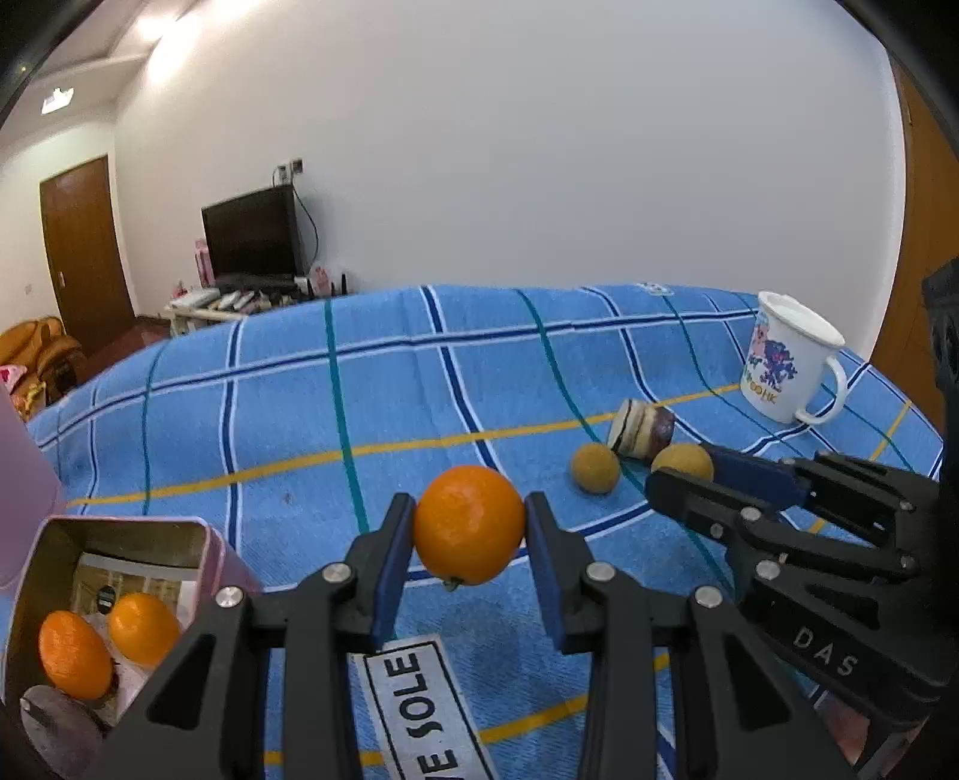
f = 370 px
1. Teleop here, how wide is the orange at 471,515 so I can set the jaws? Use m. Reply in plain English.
A gripper closing on the orange at 471,515 needs an opening of about 0.033 metres.
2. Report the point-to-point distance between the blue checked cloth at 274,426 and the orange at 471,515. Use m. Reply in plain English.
Straight-line distance, the blue checked cloth at 274,426 to the orange at 471,515: 0.157 metres.
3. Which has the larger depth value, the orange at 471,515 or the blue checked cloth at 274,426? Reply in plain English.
Of the pair the orange at 471,515 and the blue checked cloth at 274,426, the one farther out is the blue checked cloth.
